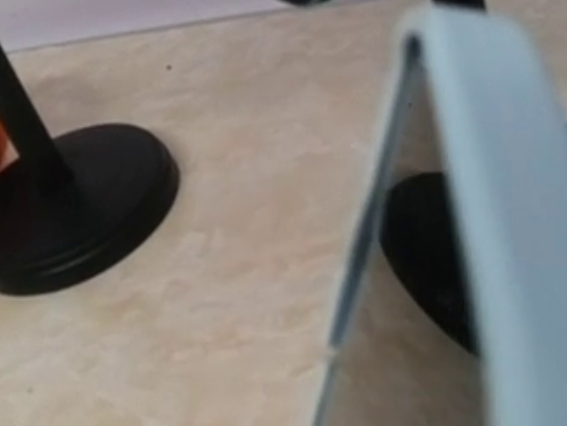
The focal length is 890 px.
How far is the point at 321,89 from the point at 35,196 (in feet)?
0.50

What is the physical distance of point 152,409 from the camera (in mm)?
322

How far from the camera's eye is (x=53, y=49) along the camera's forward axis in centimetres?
60.0

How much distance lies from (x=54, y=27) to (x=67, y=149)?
8.78 inches

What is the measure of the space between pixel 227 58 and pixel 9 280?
7.53 inches

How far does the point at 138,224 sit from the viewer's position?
39.9 cm

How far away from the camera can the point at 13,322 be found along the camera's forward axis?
385 mm

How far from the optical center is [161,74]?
0.52 meters

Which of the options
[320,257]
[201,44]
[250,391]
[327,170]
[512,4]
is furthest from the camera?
[201,44]

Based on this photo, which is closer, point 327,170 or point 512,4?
point 327,170

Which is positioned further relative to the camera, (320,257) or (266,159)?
(266,159)

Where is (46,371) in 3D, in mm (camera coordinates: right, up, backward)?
(-97, -65, -355)

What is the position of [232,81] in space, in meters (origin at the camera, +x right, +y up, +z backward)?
(-0.028, 0.073, -0.488)

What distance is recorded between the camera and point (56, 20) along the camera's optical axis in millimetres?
633

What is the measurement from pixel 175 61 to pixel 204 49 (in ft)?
0.06

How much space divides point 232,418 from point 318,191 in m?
0.12

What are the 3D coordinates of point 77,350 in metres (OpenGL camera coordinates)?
(-0.084, -0.056, -0.359)

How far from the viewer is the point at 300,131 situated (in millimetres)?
430

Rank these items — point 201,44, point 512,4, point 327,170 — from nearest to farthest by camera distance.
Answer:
point 327,170 → point 512,4 → point 201,44

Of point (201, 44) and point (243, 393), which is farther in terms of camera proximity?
point (201, 44)

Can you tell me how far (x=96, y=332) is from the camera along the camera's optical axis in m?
0.36

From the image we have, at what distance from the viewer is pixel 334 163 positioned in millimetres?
402
